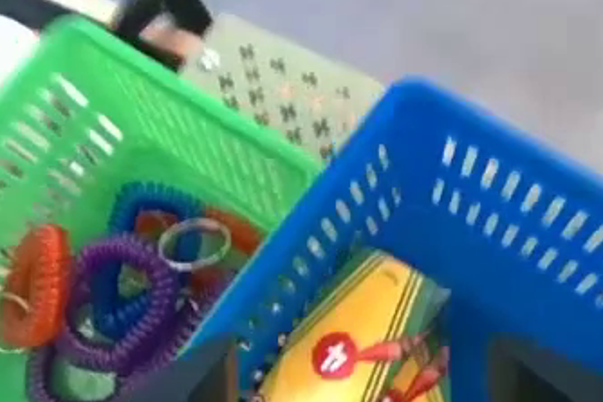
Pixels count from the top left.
State the distance between the gripper fingertips and the purple coil at pixel (123, 249). I need it in cm. Reply in plain English. 11.6 cm in a straight line.
How far does the TCP still need to travel forward to reach the level of the blue basket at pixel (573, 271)? I need it in cm. Reply in plain English. The blue basket is 7.2 cm ahead.
Right or left: which way to slide the gripper toward the blue basket? Reply in plain English. Should be right.
